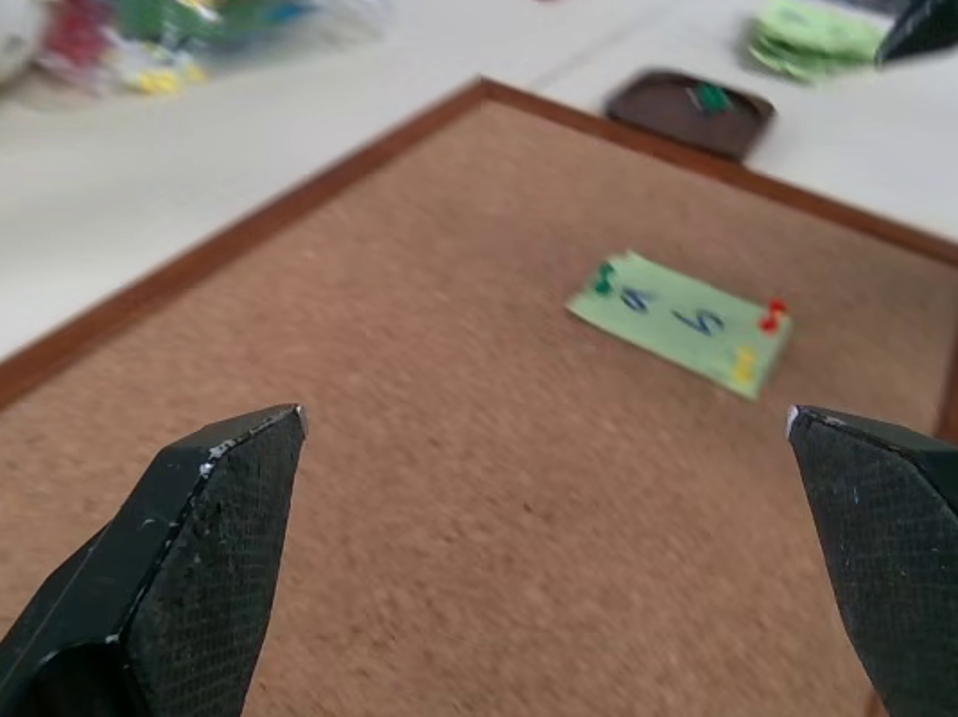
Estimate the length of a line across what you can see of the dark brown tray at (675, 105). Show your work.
Actual size ≈ 8.5 cm
Edge pixels: (621, 87), (762, 134)
Apparent size = √((762 − 621)² + (134 − 87)²) = 149 px
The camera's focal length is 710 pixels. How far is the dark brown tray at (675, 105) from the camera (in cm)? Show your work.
Distance from the camera = focal length × actual size / apparent size = 710 × 8.5 / 149 = 40.5 cm
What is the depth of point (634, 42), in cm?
49.6
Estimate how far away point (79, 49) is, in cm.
36.5
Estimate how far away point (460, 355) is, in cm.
26.5
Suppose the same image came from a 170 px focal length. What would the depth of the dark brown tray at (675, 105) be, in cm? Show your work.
Distance from the camera = focal length × actual size / apparent size = 170 × 8.5 / 149 = 9.7 cm
